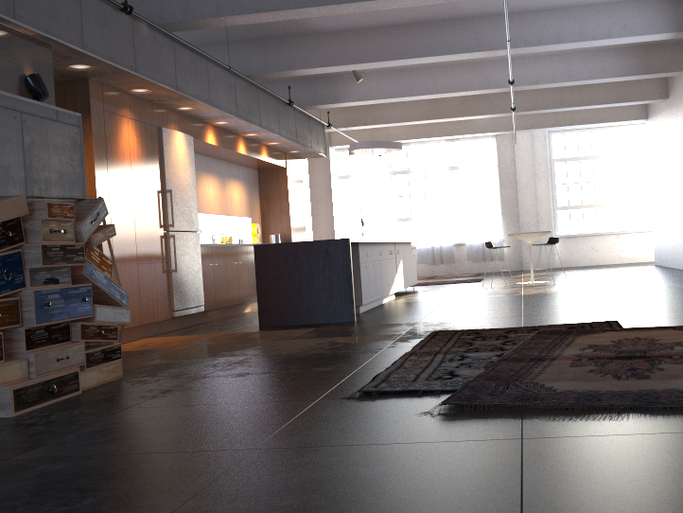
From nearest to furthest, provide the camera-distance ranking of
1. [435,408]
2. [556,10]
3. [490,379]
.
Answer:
[435,408] → [490,379] → [556,10]

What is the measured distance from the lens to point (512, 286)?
1474 cm

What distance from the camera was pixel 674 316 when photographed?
7.44m

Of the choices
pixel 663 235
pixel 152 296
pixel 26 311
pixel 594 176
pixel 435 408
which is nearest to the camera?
pixel 435 408

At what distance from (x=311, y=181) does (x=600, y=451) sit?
59.7ft

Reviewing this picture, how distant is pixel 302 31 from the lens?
39.2 feet

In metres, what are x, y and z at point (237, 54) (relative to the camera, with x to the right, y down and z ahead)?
(-1.50, -2.93, 12.30)

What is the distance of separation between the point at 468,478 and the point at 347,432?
99 cm

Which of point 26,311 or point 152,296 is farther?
point 152,296

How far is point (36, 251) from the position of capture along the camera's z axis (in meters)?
5.30

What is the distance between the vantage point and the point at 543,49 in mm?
11609

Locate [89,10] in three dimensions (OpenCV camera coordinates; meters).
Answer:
(-2.25, -2.20, 7.70)

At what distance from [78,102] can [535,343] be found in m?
5.27

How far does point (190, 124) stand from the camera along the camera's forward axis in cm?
1114

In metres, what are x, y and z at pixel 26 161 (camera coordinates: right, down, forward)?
(-2.39, -0.73, 6.60)

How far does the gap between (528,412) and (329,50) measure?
9060 millimetres

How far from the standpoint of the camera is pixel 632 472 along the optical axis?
2.68 meters

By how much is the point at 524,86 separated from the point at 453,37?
10.3ft

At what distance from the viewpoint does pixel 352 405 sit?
4330 mm

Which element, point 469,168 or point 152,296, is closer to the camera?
point 152,296

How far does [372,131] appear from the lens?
2066 cm

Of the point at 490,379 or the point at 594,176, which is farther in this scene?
the point at 594,176

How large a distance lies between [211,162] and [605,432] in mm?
10733
